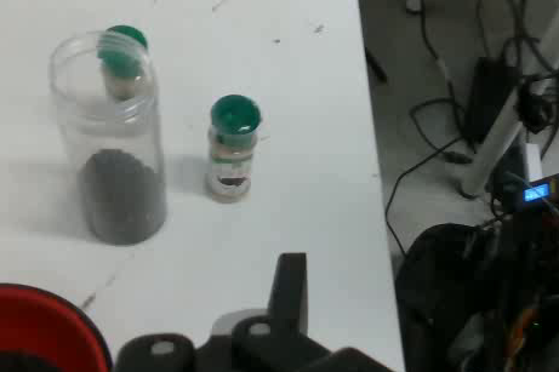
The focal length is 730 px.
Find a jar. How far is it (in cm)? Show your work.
Position in the image: (101, 70)
Edges: (67, 149), (159, 125)
Span in the image = √((159 - 67)² + (149 - 125)²) = 95 px
Actual span ≈ 5.9 cm
Depth = focal length × actual span / span in the image = 730 × 5.9 / 95 = 45.3 cm
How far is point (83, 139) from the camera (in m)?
0.451
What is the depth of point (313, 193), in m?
0.631
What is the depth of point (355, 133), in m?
0.671
